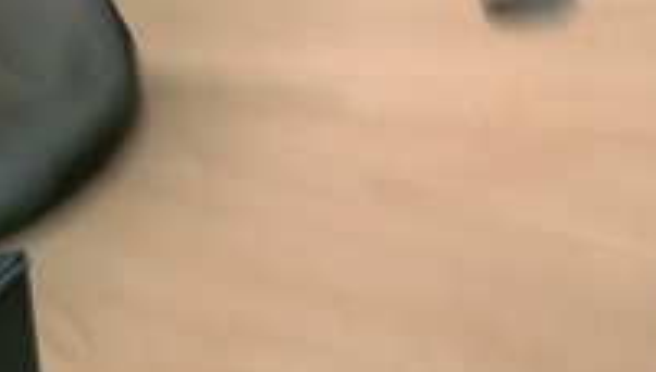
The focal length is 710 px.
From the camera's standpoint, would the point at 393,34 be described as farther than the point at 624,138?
Yes

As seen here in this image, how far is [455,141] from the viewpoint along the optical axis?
0.310 m

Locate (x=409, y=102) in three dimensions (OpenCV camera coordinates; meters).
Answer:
(0.038, -0.038, 0.338)

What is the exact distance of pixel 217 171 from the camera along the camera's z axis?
32.9 centimetres

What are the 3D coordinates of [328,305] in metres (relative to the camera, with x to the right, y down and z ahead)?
(0.000, 0.043, 0.254)

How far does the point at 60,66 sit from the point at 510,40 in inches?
8.48

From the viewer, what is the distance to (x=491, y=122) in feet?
1.033

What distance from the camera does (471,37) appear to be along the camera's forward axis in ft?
1.219

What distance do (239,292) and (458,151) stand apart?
4.36 inches

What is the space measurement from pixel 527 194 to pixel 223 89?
17.6cm

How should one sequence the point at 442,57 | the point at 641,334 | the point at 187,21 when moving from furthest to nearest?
the point at 187,21 → the point at 442,57 → the point at 641,334

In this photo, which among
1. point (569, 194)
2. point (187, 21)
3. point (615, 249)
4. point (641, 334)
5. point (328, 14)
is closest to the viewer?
point (641, 334)

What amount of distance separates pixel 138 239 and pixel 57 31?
3.89 inches

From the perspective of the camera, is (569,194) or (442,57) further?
(442,57)

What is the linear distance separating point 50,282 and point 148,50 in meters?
0.187

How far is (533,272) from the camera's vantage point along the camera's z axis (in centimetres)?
24.8

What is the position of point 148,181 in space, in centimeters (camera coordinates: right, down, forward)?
(-8.5, -0.2, 33.3)

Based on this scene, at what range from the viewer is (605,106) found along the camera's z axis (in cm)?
30.9

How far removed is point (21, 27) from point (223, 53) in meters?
0.136

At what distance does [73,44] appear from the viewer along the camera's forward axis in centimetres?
31.8

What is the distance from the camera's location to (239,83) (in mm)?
383

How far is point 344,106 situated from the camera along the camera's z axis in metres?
0.347

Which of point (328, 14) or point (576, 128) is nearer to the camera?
point (576, 128)
